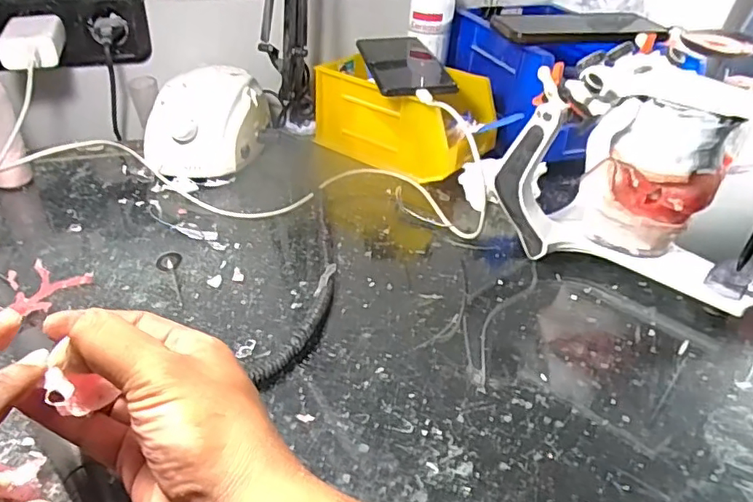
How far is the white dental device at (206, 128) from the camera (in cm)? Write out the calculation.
Edges: (146, 122), (271, 122)
Physical span ≈ 12.5 cm
Span in pixels = 271 - 146 = 125 px
Focal length ≈ 570 px
Depth = focal length × physical span / span in pixels = 570 × 12.5 / 125 = 57.0 cm
